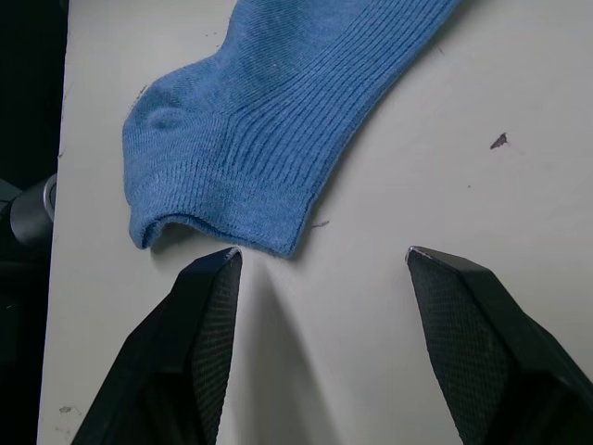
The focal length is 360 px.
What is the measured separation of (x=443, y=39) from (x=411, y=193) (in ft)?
0.200

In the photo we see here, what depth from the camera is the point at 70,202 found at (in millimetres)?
148

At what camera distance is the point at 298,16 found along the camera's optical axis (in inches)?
5.68

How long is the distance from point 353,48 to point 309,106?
0.029 metres

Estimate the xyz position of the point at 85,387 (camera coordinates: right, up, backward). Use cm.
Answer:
(-6.4, -5.0, -10.9)

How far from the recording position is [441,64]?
121mm

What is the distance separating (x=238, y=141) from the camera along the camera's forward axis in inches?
4.87

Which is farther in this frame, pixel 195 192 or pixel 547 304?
pixel 195 192

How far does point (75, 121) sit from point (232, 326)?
0.450 feet

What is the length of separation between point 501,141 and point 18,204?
32.8 centimetres

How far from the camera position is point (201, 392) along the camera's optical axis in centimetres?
6.7

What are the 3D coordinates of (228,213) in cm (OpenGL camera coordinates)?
(-2.2, 0.3, -11.6)

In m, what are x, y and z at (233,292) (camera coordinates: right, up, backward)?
(-0.018, -0.020, -0.103)

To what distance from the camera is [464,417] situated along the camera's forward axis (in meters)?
0.071

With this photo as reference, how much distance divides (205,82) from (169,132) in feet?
0.081

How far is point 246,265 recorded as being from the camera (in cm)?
11.2

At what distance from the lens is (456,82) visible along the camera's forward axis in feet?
0.384

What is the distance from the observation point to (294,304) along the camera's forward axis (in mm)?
104

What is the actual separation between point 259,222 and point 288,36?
78 millimetres

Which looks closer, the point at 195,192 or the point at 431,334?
the point at 431,334
